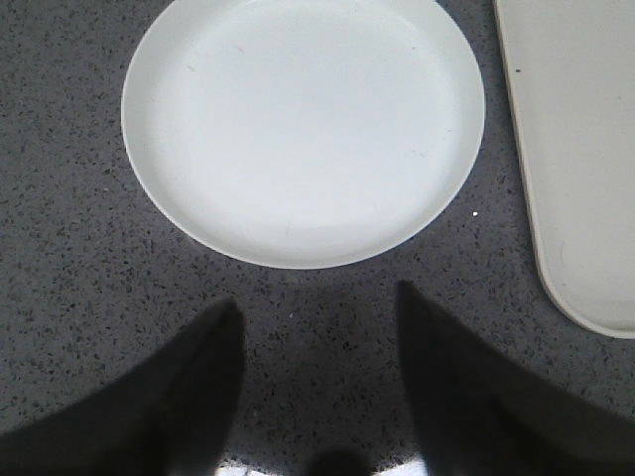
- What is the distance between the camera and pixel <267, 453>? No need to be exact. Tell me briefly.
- Relative to the camera, pixel <267, 453> sits at a depth of 213 mm.
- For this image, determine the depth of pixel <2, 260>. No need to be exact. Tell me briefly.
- The depth of pixel <2, 260> is 245 mm.
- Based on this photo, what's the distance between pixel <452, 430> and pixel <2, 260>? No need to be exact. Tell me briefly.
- The distance separating pixel <452, 430> and pixel <2, 260> is roughly 241 mm.
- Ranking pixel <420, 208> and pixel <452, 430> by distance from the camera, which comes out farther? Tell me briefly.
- Ranking pixel <420, 208> and pixel <452, 430> by depth, the farther comes out as pixel <420, 208>.
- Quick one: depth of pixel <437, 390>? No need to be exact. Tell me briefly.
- The estimated depth of pixel <437, 390> from the camera is 96 mm.
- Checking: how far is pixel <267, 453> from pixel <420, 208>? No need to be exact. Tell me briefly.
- Measured point to point, pixel <267, 453> and pixel <420, 208> are 133 mm apart.
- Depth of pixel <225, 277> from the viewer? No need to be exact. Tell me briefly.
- The camera sees pixel <225, 277> at a depth of 240 mm.
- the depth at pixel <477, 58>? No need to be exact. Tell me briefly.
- The estimated depth of pixel <477, 58> from the camera is 282 mm.
